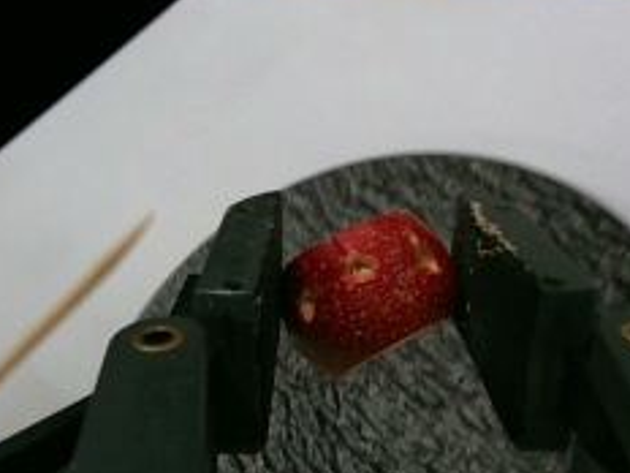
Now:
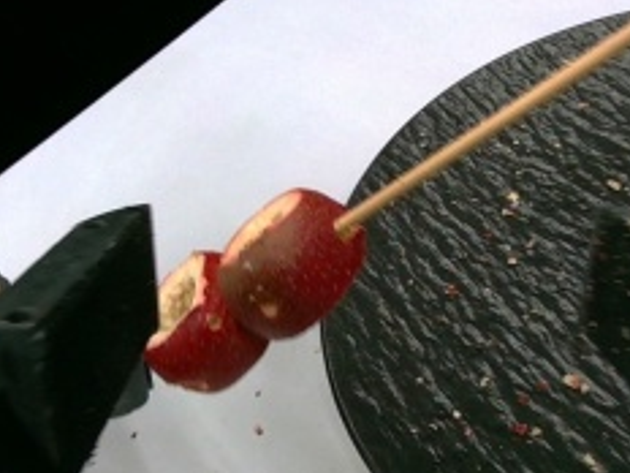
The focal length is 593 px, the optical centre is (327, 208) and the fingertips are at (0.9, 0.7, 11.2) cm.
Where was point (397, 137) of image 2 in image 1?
[184, 264]
